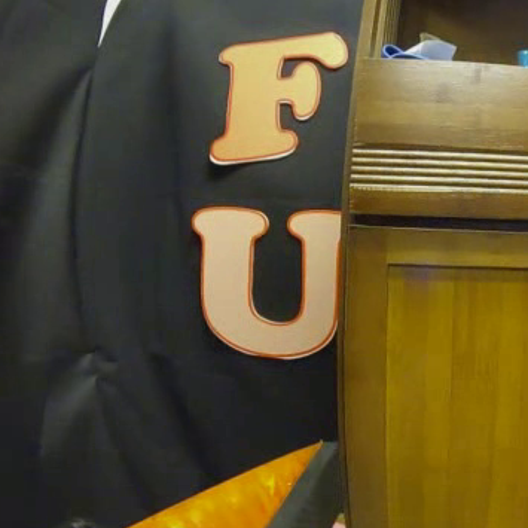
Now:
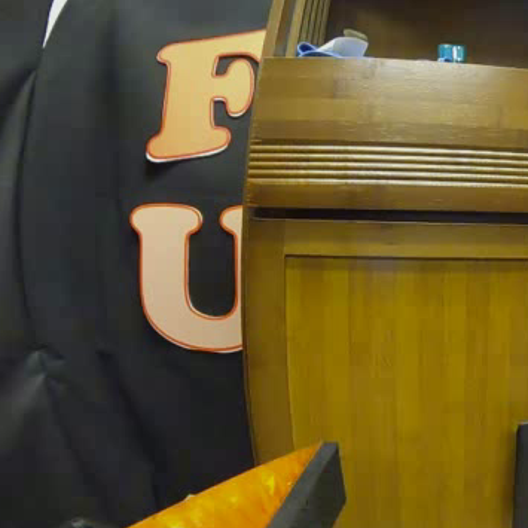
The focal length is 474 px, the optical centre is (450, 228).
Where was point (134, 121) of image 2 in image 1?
[196, 122]
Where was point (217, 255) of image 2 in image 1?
[283, 259]
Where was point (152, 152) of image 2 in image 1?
[215, 154]
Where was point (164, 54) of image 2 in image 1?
[226, 55]
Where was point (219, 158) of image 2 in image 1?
[287, 162]
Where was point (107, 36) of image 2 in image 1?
[165, 36]
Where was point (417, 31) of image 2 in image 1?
[488, 37]
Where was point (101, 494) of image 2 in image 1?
[149, 501]
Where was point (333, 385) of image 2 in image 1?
[433, 398]
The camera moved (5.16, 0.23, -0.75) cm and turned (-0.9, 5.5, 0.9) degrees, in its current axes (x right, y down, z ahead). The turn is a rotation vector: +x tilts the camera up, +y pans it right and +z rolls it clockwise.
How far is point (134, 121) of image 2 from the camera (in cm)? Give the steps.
Same point in image 1: (196, 122)
Lens distortion: too large to triangulate
Estimated depth ≈ 83.4 cm
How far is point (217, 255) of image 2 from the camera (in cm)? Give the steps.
Same point in image 1: (283, 259)
Lens distortion: too large to triangulate
Estimated depth ≈ 83.9 cm
